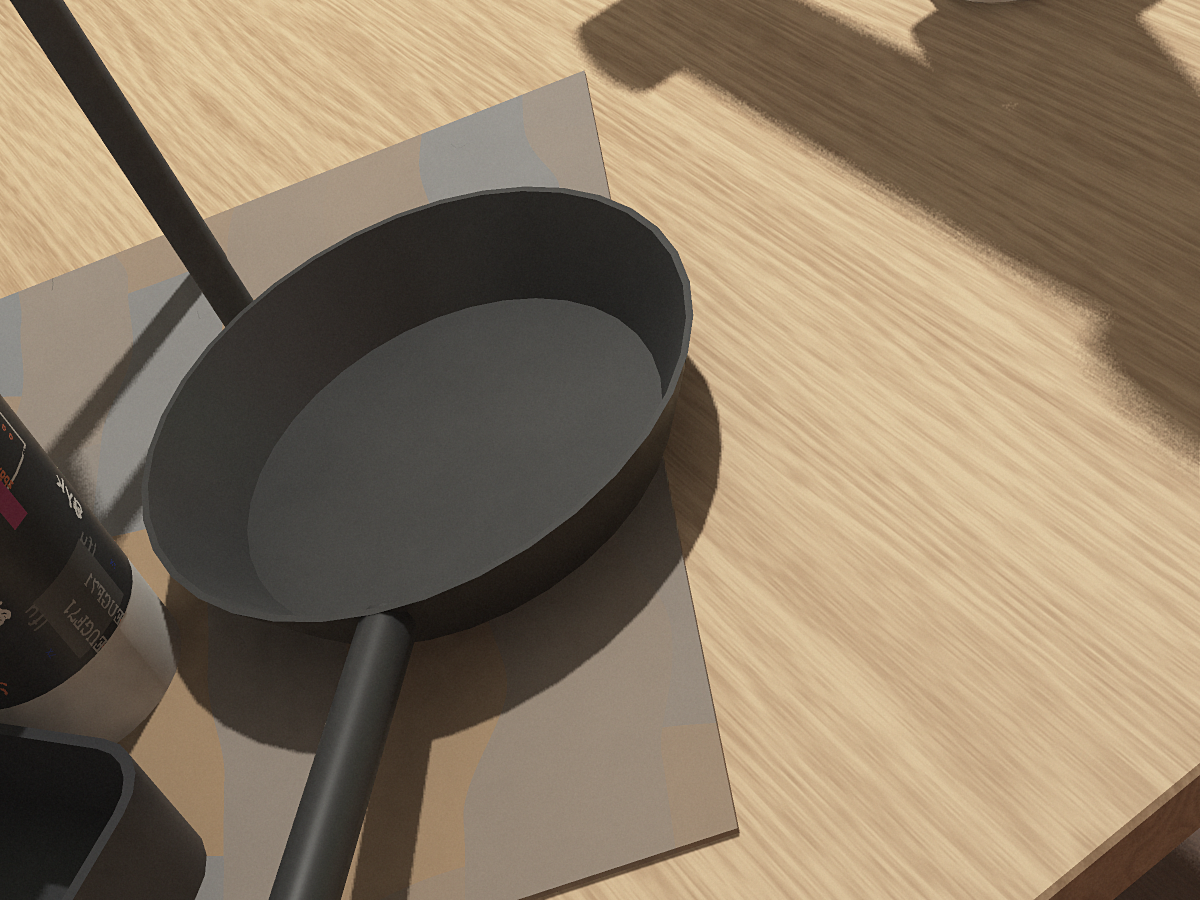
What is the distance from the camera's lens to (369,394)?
2.995 ft

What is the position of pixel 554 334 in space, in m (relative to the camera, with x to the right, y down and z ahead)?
(-0.019, -0.049, 0.895)

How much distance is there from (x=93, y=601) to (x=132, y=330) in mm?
258

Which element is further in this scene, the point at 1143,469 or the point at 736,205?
the point at 736,205

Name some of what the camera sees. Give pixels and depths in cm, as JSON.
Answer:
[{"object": "pan", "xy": [418, 448], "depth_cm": 87.5}]

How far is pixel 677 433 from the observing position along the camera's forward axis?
0.834 m

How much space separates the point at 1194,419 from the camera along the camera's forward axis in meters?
0.741

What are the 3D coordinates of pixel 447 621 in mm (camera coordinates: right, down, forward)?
(-57, 64, 781)

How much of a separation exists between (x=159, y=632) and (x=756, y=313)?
0.902 feet

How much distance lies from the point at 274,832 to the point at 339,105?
1.553 ft

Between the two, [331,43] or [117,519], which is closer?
[117,519]

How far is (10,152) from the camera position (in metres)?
1.205

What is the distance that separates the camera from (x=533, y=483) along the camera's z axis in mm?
834

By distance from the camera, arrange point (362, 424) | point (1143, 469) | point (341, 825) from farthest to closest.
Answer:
1. point (362, 424)
2. point (1143, 469)
3. point (341, 825)

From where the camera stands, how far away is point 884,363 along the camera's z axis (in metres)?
0.818

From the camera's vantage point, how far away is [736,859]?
681 mm

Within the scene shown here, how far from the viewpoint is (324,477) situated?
0.884 meters

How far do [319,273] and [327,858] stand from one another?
342mm
